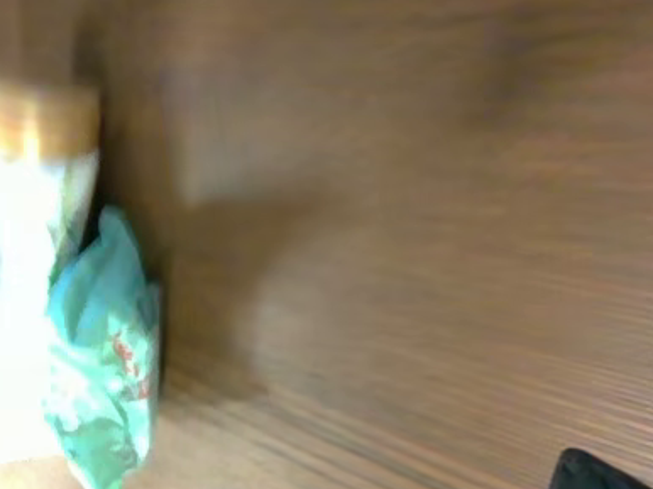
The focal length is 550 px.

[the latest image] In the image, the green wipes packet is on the left.
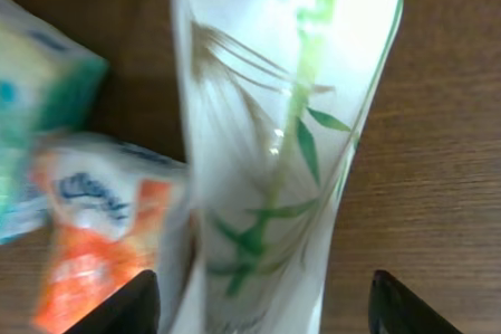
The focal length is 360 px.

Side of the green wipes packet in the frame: left.
